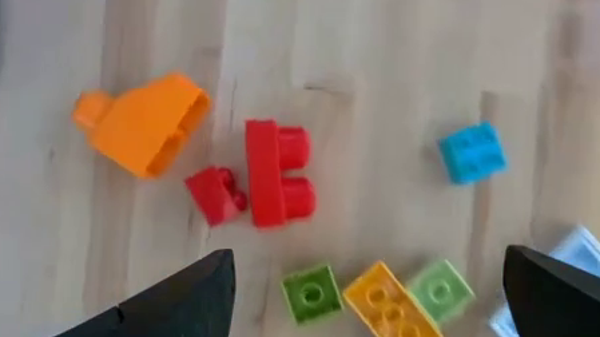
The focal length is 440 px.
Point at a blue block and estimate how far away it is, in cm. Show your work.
Location: (472, 154)
Endpoints: (445, 164), (499, 144)
Size in pixels = sqrt((499 - 445)^2 + (164 - 144)^2) = 58 px
True size: about 3.6 cm
Distance from the camera = focal length * true size / size in pixels = 440 * 3.6 / 58 = 27.3 cm
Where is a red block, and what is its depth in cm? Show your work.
Location: (277, 145)
Endpoints: (275, 122), (285, 222)
Size in pixels = sqrt((285 - 275)^2 + (222 - 122)^2) = 100 px
True size: about 5.9 cm
Distance from the camera = focal length * true size / size in pixels = 440 * 5.9 / 100 = 26.0 cm
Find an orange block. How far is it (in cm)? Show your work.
Location: (140, 125)
Endpoints: (107, 155), (163, 77)
Size in pixels = sqrt((163 - 107)^2 + (155 - 77)^2) = 96 px
True size: about 5.5 cm
Distance from the camera = focal length * true size / size in pixels = 440 * 5.5 / 96 = 25.2 cm
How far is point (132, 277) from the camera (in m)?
0.279
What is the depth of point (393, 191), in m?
0.294
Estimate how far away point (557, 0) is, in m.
0.305
